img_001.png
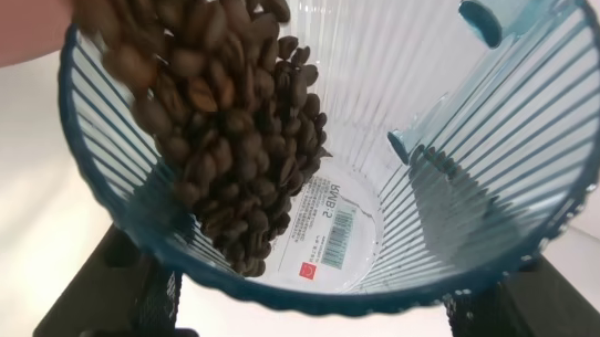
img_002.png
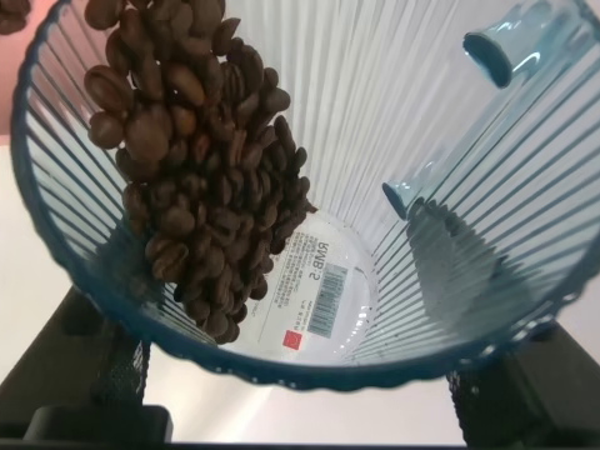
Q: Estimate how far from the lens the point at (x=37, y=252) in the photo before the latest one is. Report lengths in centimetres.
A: 22.3 cm
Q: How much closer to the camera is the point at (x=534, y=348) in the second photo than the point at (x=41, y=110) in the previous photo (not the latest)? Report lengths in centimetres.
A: 9.2 cm
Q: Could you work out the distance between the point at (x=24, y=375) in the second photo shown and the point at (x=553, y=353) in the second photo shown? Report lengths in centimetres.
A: 9.6 cm
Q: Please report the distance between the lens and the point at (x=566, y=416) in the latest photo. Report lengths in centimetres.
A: 7.0 cm
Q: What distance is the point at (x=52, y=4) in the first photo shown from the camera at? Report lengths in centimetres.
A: 8.6 cm
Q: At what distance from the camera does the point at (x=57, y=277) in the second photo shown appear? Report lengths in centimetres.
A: 20.9 cm
